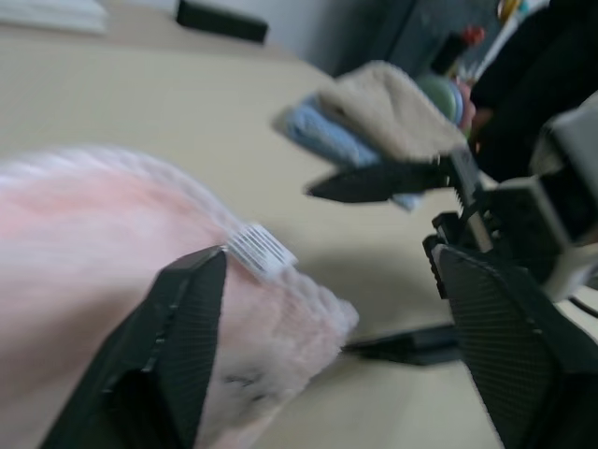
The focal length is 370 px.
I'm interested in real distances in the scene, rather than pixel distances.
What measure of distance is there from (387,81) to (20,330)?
0.429 metres

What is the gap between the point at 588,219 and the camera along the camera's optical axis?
14.9cm

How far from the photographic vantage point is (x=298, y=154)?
1.285 feet

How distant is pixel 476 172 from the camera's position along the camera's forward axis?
185 mm

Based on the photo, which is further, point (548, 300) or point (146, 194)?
point (146, 194)

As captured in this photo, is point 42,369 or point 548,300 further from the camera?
point 42,369

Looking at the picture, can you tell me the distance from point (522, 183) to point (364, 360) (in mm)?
123

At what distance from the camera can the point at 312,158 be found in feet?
1.309

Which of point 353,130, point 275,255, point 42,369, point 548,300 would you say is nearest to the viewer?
point 548,300

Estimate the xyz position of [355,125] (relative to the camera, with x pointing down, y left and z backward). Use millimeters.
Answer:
(-107, -61, -394)

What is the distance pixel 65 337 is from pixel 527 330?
0.129 metres

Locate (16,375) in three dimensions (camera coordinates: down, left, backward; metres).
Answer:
(0.045, 0.084, -0.110)

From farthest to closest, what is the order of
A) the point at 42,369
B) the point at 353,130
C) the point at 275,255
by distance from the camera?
the point at 353,130 → the point at 275,255 → the point at 42,369

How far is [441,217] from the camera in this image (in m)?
0.210

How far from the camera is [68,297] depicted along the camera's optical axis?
12.7 cm

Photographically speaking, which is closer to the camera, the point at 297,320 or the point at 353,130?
the point at 297,320

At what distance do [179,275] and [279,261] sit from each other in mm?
75

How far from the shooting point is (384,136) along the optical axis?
380mm

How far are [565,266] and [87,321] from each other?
0.189m

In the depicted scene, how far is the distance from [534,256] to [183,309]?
0.156m

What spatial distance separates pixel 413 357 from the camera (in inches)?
6.03

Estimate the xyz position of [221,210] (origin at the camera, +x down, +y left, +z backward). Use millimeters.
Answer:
(-7, 33, -162)

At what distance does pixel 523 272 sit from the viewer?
0.250 feet
